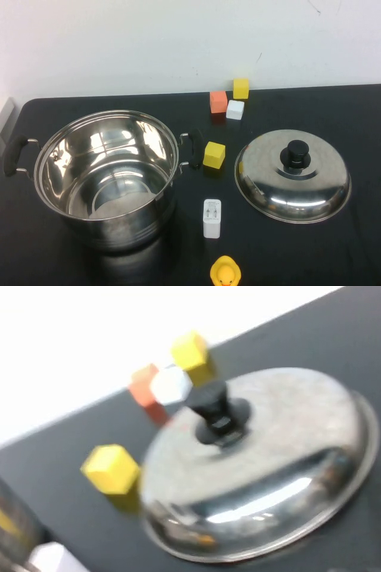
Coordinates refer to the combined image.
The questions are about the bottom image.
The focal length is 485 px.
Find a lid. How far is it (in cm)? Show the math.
Location: (270, 456)
Endpoints: (140, 489), (380, 437)
Size in the image = sqrt((380 - 140)^2 + (489 - 437)^2) = 246 px
Actual size: about 20.4 cm
Depth = focal length * actual size / size in the image = 485 * 20.4 / 246 = 40.2 cm
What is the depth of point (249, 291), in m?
0.61
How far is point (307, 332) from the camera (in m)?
0.56
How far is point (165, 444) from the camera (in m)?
0.46
